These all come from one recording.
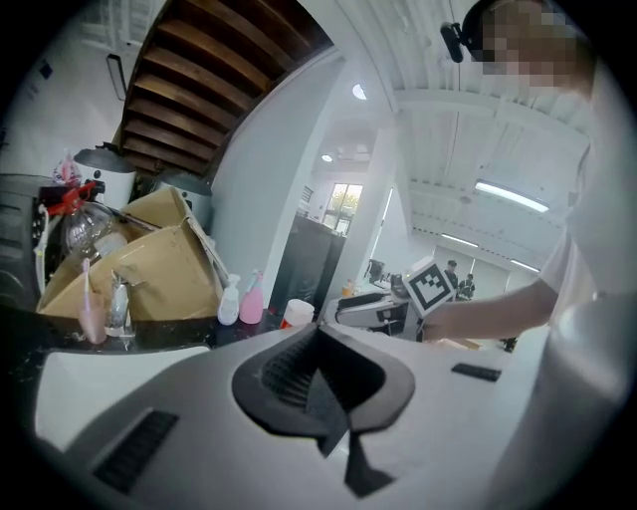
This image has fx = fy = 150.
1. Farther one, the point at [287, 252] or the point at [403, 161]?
point at [403, 161]
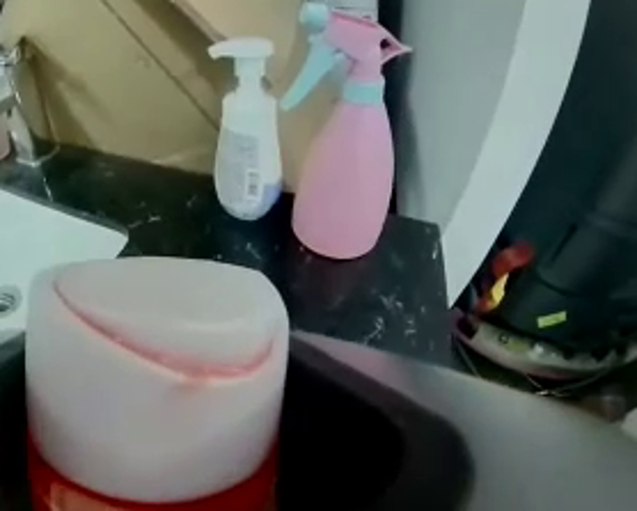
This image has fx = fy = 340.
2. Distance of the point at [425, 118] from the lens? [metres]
0.90
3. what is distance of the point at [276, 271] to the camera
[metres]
0.31
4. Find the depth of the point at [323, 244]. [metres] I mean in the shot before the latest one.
1.35
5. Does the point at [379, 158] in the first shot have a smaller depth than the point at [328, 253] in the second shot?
No
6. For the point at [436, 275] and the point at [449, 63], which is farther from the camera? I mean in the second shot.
point at [449, 63]
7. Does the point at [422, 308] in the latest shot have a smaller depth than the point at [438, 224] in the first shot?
Yes
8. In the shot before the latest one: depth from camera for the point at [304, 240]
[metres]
1.13
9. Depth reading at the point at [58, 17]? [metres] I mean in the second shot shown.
0.22
